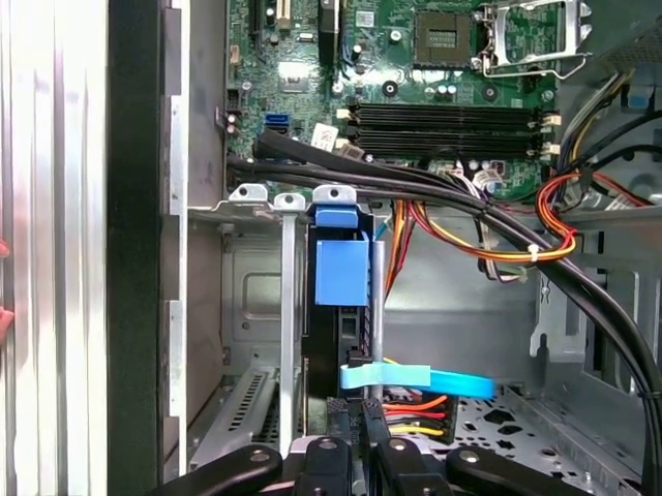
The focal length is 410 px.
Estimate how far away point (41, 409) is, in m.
0.322
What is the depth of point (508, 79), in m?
0.301
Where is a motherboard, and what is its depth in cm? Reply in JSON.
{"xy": [380, 78], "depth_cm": 29.9}
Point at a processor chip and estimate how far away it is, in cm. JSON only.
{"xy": [442, 41], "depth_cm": 29.9}
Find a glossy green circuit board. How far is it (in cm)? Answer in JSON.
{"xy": [261, 74], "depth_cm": 29.8}
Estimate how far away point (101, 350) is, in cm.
32.0
